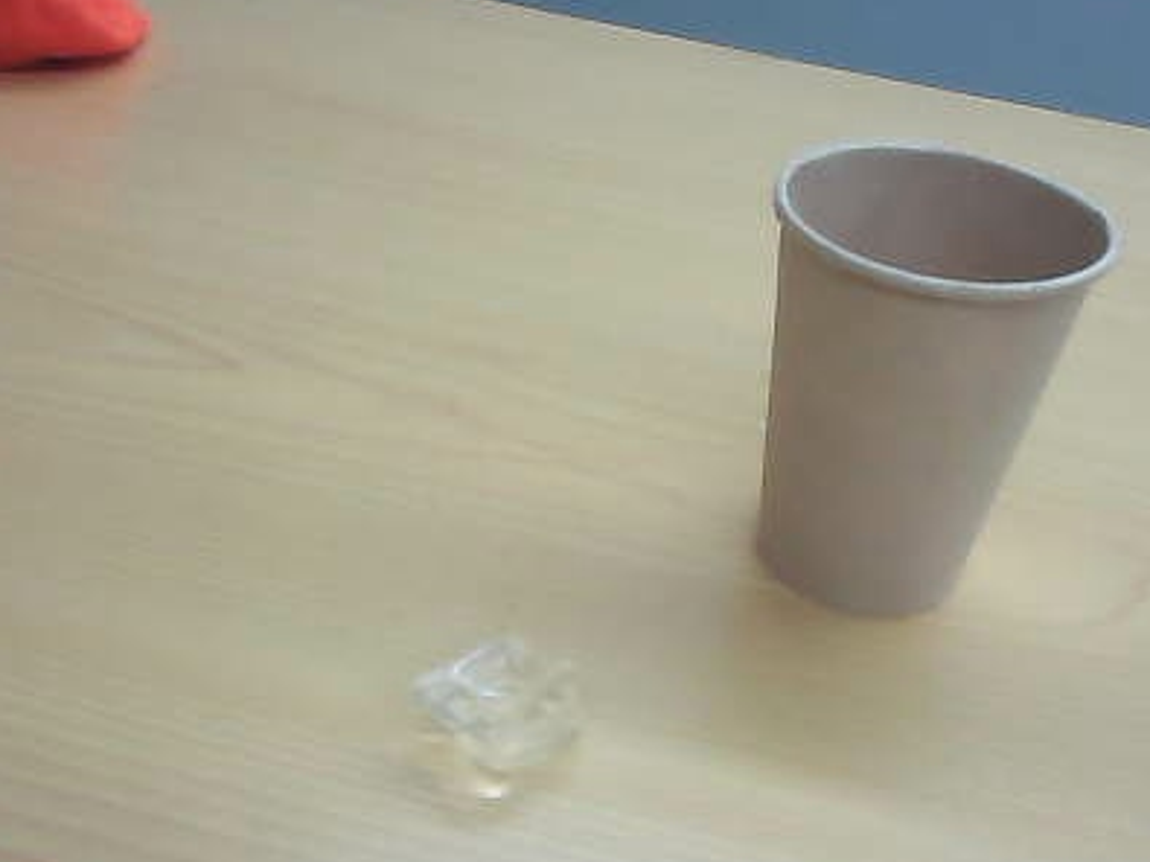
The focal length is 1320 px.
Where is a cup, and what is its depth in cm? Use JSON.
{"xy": [901, 359], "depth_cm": 27.0}
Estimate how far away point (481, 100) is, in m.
0.57
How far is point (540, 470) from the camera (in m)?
0.35
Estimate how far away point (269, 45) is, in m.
0.59
